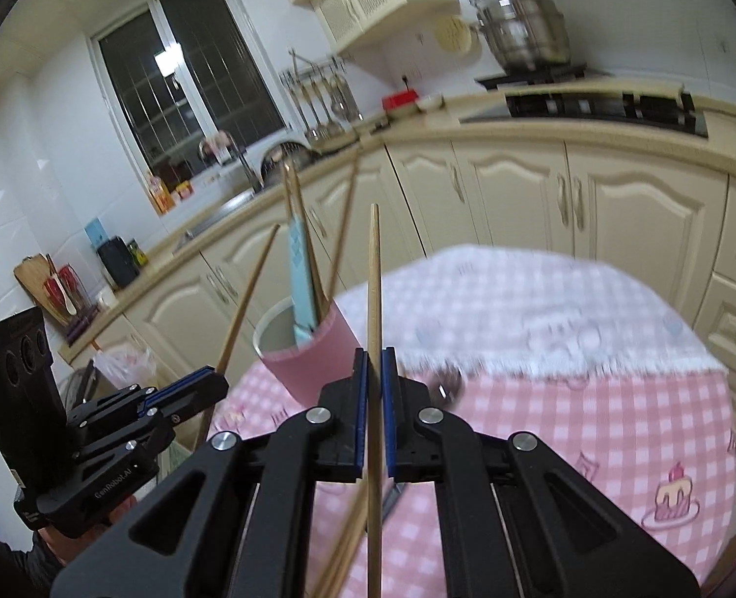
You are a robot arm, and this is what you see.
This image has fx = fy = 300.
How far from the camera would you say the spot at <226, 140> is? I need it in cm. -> around 118.0 centimeters
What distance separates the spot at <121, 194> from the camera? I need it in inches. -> around 44.1 inches
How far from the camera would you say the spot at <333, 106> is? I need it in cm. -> around 146.9 centimeters
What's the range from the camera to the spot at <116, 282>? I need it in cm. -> around 103.5 centimeters
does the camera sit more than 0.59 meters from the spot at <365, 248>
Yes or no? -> yes
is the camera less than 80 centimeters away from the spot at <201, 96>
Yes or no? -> no
